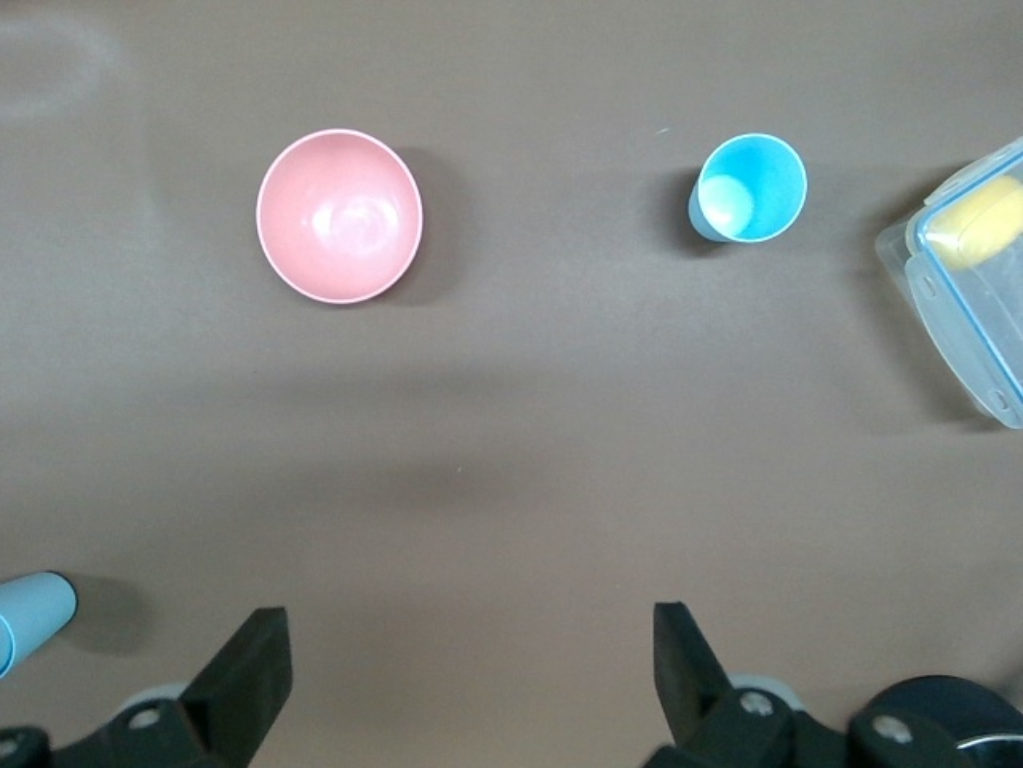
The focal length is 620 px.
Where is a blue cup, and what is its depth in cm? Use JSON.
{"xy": [747, 199], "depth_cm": 51.4}
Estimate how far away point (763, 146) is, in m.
0.45
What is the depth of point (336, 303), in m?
0.55
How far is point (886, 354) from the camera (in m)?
0.53
